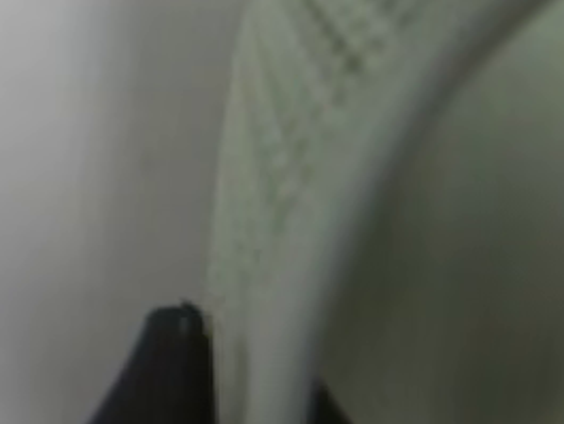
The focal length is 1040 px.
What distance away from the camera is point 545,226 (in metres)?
0.179

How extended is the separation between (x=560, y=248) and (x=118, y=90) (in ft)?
0.257

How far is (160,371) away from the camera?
0.334ft

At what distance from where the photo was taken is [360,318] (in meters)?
0.176

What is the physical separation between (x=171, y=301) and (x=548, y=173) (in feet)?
0.228

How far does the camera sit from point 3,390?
0.632ft

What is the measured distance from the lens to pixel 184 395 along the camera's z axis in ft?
0.322

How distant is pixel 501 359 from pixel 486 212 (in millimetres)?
26

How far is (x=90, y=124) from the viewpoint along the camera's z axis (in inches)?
6.93

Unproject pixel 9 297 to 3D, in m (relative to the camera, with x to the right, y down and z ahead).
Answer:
(-0.049, 0.015, 0.186)

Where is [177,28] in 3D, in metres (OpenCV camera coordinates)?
(-0.017, -0.031, 0.173)

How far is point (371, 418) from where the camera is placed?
0.597ft

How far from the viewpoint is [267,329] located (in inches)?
4.41

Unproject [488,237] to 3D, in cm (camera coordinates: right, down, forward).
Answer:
(3.4, 0.4, 17.7)

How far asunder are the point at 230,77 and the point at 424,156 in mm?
36

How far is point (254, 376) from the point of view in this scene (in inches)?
4.01
